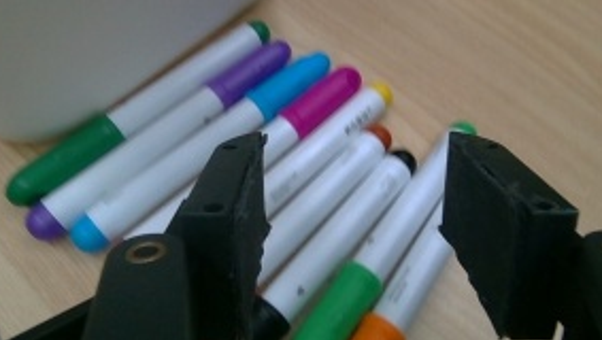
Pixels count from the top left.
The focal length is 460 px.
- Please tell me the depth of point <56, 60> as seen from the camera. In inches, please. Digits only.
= 6.2
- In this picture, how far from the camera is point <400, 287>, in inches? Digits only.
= 6.8
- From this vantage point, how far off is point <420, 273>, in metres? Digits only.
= 0.176
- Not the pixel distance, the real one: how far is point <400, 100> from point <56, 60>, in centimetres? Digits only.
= 15.2
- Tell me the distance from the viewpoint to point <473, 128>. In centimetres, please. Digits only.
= 21.6
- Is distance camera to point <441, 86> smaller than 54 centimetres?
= yes
